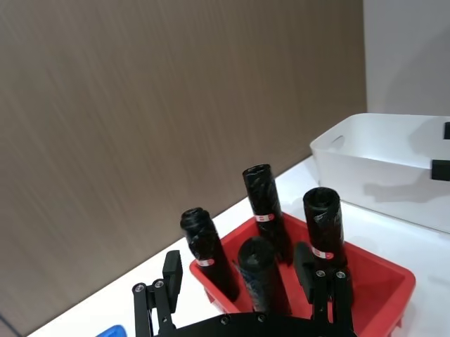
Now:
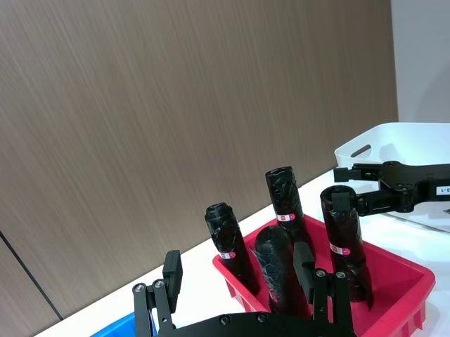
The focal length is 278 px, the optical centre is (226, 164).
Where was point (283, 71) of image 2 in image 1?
[257, 59]
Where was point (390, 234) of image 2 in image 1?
[365, 227]
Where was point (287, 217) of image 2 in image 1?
[266, 217]
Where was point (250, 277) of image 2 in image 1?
[230, 282]
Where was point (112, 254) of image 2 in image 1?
[77, 262]
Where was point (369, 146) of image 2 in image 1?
[342, 136]
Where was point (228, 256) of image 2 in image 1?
[206, 263]
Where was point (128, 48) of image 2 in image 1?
[84, 31]
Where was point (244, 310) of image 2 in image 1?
hidden
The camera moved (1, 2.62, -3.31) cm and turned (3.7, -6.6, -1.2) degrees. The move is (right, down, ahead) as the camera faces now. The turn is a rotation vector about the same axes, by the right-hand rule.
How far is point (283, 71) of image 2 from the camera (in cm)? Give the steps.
Same point in image 1: (257, 59)
Lens distortion: small
Corrected for the turn = (257, 59) rotated by (-3.7, 6.6, 1.2) degrees = (291, 78)
Disparity in x = 291 − 283 = 8 px, too small to triangulate
Estimated depth ≈ 63.4 cm
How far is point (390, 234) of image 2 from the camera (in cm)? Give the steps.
Same point in image 1: (365, 227)
Lens distortion: small
Corrected for the turn = (365, 227) rotated by (-3.7, 6.6, 1.2) degrees = (409, 255)
Disparity in y = 255 − 234 = 21 px
Pixels from centre = 255 − 164 = 91 px
Depth = (focal length × move down − pixels from centre × move ahead) ÷ disparity = (278 × 2.62 − 91 × (-3.31)) ÷ 21 = (728.36 − (-301.21)) ÷ 21 = 1029.57 ÷ 21 = 49.0 cm
